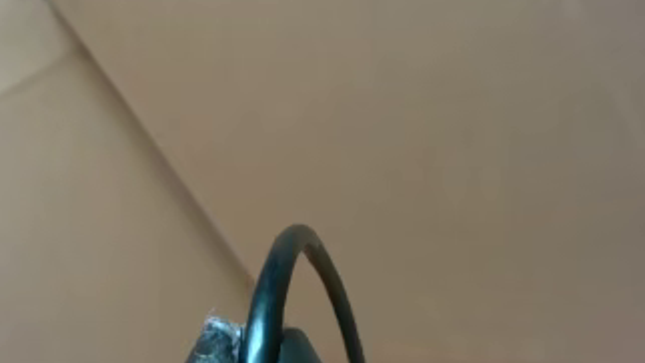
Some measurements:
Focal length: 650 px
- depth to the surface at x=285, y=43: 0.76 m
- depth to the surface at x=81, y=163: 1.02 m
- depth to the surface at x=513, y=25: 0.59 m
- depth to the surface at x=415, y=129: 0.73 m
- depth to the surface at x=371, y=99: 0.74 m
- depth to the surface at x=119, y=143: 1.07 m
